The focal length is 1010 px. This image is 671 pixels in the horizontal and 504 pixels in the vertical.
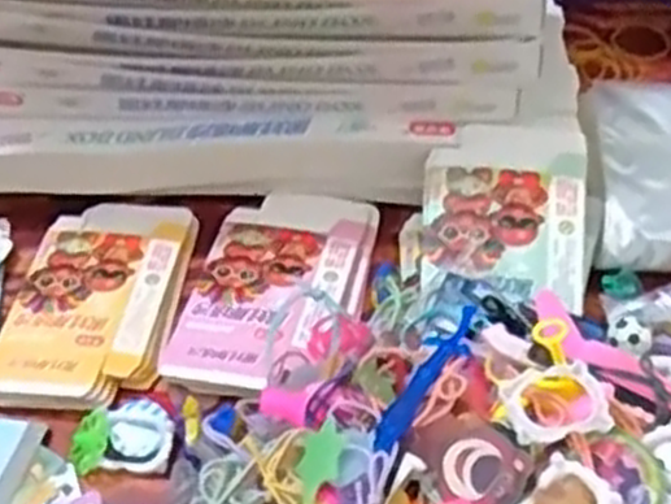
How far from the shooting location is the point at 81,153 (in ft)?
1.98

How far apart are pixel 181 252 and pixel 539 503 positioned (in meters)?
0.27

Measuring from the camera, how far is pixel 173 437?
51.0 centimetres

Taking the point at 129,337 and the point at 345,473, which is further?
the point at 129,337

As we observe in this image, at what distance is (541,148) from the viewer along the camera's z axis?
1.883ft

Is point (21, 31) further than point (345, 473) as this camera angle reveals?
Yes

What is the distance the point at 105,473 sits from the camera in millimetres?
497

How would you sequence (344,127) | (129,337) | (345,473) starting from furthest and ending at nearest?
(344,127), (129,337), (345,473)

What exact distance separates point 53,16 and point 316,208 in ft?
0.62

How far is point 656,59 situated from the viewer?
0.71 m

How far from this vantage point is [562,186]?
56.0cm

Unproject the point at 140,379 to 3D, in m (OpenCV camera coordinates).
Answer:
(-0.103, 0.068, 0.528)

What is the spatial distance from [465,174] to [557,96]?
0.09 metres

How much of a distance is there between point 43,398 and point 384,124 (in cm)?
24.7

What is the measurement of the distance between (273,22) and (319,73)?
42 mm

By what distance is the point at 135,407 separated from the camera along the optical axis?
51.9 cm

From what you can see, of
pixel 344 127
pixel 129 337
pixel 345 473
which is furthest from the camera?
pixel 344 127

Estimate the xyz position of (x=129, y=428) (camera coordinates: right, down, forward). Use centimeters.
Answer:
(-10.5, 9.0, 50.9)

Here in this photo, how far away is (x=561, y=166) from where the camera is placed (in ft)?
1.85

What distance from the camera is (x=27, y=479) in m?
0.49

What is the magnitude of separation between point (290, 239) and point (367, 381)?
0.494 feet

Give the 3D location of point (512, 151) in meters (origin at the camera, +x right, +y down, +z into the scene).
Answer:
(0.100, -0.057, 0.576)
